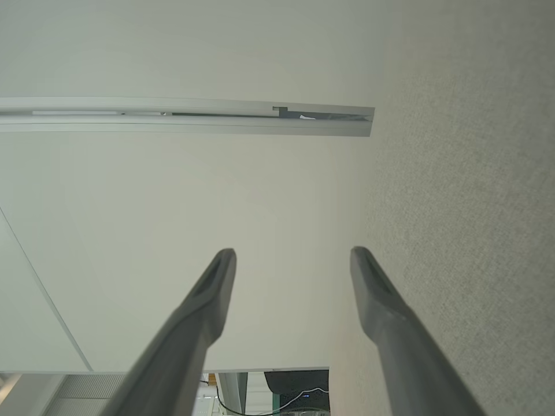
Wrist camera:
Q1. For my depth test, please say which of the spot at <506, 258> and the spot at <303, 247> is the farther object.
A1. the spot at <303, 247>

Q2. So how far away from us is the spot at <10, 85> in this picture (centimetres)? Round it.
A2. about 66 cm

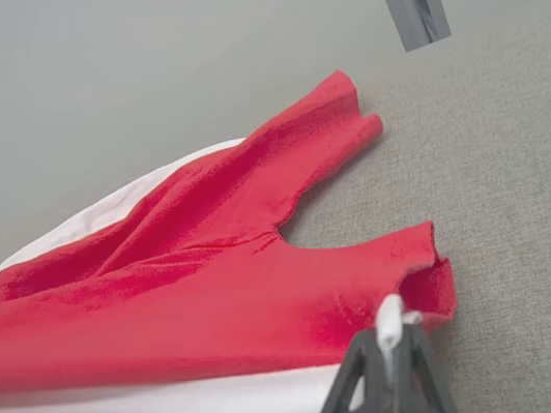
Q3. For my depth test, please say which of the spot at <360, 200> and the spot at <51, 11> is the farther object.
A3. the spot at <51, 11>

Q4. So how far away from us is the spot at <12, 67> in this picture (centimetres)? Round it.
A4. about 88 cm

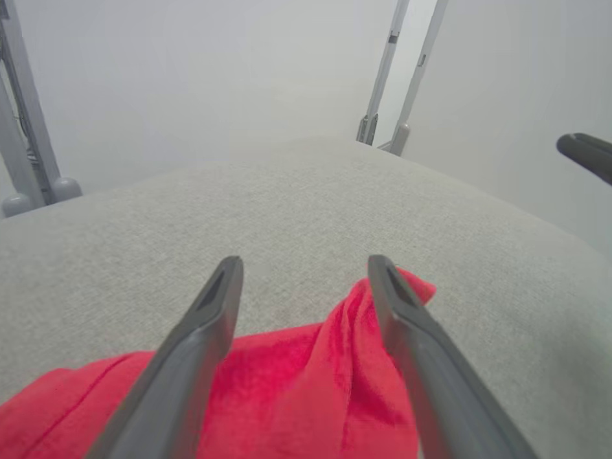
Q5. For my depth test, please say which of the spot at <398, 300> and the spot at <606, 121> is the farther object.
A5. the spot at <606, 121>

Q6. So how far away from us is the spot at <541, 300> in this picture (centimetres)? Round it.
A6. about 26 cm

